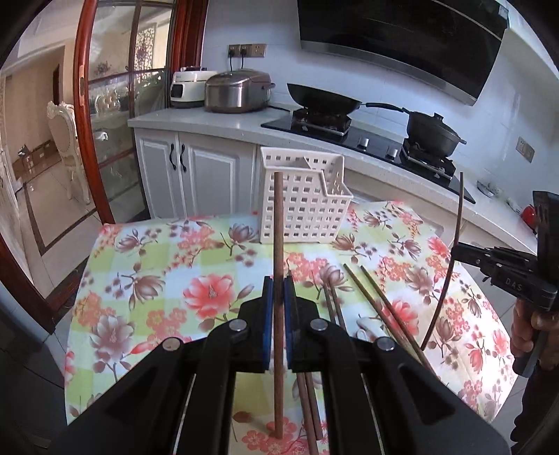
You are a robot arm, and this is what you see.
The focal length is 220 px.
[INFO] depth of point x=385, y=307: 11.6 inches.
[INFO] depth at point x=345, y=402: 1.7 inches.
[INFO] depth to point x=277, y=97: 41.4 inches.
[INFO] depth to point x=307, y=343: 2.9 inches.
